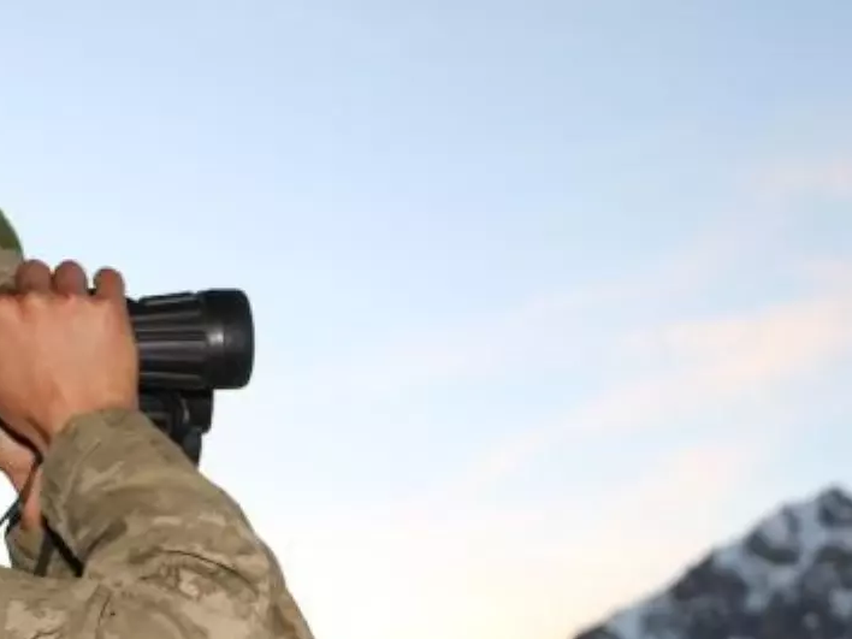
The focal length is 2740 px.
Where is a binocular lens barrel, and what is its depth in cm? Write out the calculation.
Pixel: (195, 341)
Edges: (137, 339), (254, 341)
Apparent size = sqrt((254 - 137)^2 + (341 - 339)^2) = 117 px
Physical size ≈ 8.0 cm
Depth = focal length * physical size / apparent size = 2740 * 8.0 / 117 = 187.4 cm
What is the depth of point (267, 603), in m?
1.644
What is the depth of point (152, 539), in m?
1.647
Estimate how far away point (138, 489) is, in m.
1.690
